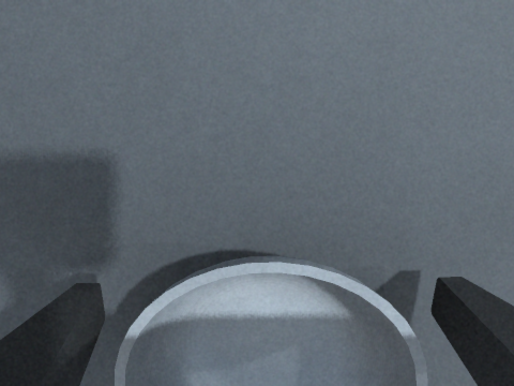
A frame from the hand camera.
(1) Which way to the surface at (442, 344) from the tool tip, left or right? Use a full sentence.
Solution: To line up with the surface at (442, 344), the gripper must shift right.
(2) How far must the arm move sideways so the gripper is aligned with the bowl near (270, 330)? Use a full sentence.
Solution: The lateral move that lines the hand up with the bowl near (270, 330) is 2 mm to the right.
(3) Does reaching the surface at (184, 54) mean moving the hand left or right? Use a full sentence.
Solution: To center on the surface at (184, 54), the arm must translate left.
